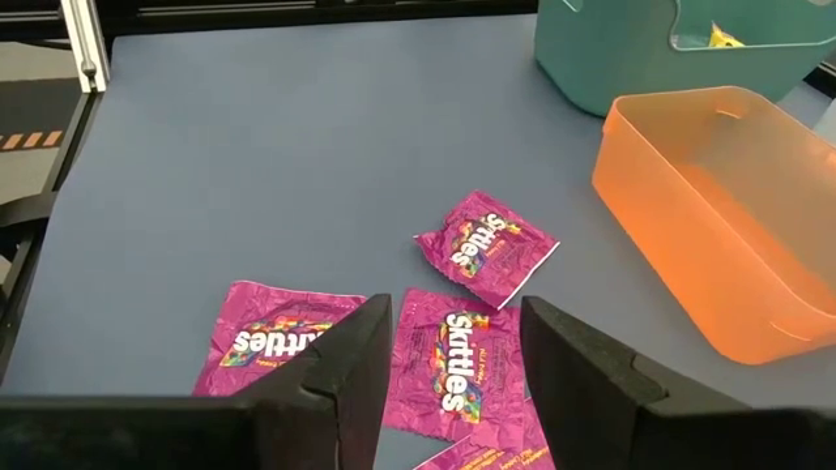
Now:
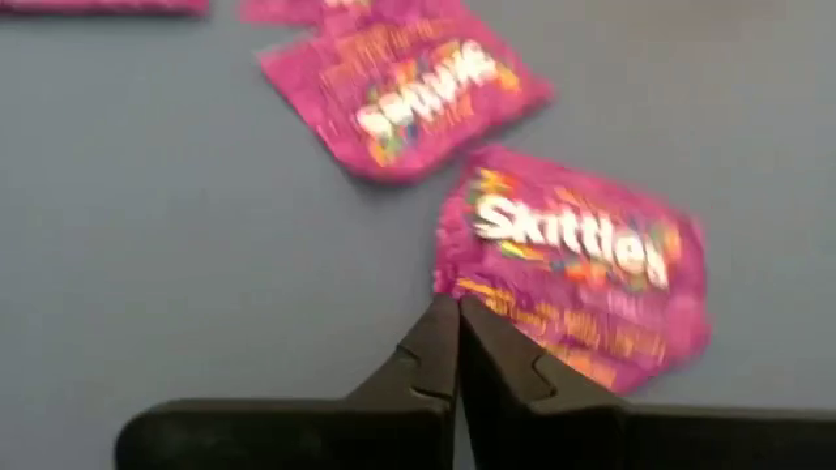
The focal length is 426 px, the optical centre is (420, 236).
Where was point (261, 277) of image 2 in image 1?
out of view
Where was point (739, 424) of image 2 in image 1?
on the gripper
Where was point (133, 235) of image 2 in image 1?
out of view
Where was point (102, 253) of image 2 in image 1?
out of view
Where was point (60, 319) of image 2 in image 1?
out of view
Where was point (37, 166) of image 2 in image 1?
out of view
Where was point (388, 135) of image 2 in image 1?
out of view
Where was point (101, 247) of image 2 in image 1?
out of view
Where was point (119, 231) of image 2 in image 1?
out of view
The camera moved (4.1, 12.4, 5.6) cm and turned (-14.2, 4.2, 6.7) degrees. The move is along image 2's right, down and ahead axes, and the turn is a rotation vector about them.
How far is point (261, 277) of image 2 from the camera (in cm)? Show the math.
Match in image 1: out of view, so can't triangulate
Depth ≈ 11.9 cm
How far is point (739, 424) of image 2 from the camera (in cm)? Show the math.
Match in image 1: it moves with the camera, so can't triangulate
Depth ≈ 3.5 cm
